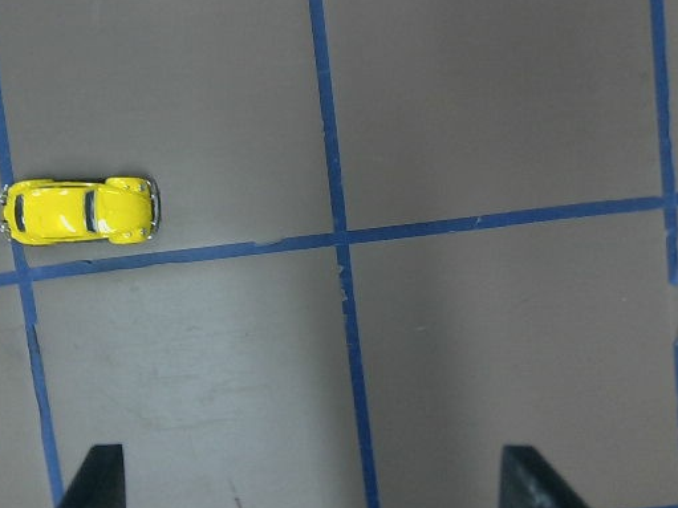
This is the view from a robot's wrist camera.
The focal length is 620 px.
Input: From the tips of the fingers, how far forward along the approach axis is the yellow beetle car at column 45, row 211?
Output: Counting only the direction the gripper points, the yellow beetle car at column 45, row 211 is ahead of the jaw tips by 27.0 cm.
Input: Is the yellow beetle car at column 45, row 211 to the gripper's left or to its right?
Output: To grasp the yellow beetle car at column 45, row 211, the jaws have to slide left.
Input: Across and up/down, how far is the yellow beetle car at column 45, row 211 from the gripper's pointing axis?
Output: The alignment correction needed for the yellow beetle car at column 45, row 211 in gripper coordinates is 16.2 cm to the left and 4.7 cm up.
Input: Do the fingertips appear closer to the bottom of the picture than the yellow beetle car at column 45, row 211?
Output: Yes.
